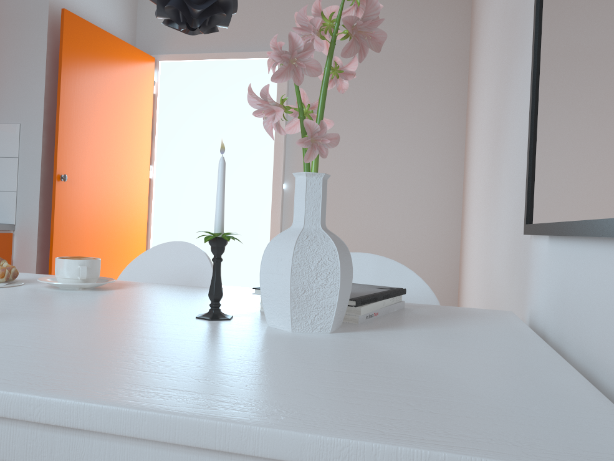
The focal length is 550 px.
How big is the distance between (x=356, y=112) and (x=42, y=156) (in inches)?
73.5

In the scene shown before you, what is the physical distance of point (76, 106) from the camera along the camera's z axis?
3.01m

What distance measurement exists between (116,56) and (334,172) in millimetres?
1520

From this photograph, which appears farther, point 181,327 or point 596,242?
point 181,327

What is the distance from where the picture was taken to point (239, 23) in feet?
12.0

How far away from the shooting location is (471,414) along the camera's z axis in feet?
1.61

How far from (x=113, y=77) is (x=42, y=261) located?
118 cm

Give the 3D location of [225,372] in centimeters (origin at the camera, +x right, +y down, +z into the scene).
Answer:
(-9, 15, 58)

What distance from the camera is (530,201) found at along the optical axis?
1.12 metres

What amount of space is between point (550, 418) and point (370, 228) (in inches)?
118

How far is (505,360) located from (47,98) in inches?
115

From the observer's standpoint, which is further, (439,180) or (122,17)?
(122,17)

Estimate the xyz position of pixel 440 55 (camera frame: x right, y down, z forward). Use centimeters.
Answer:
(81, -106, 339)

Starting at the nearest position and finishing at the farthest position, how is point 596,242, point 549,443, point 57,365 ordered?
point 549,443, point 57,365, point 596,242

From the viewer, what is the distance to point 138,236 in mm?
3635

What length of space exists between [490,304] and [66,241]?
2.26 m

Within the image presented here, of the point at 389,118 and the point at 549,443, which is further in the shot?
the point at 389,118

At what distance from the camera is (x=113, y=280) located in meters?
1.22

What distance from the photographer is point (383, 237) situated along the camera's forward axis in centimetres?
346

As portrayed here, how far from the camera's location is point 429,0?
3.41m

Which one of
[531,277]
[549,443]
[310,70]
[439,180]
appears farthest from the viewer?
[439,180]

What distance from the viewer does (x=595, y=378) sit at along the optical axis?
2.30ft

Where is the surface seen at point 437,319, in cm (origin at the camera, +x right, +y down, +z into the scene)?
(24, 16, 102)
